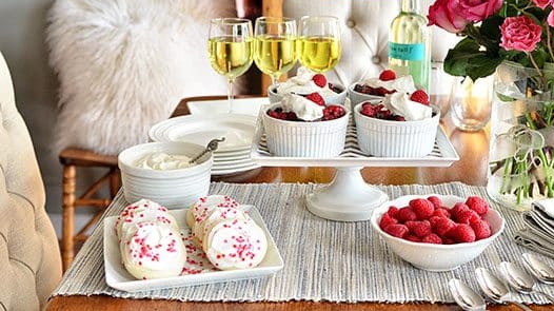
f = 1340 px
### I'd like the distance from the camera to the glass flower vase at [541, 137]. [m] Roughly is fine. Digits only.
1.6

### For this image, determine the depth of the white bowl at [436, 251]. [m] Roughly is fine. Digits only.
1.5

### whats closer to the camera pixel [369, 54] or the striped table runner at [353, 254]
striped table runner at [353, 254]

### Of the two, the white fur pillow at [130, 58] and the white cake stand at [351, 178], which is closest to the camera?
white cake stand

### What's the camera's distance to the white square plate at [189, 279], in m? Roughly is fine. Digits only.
1.4

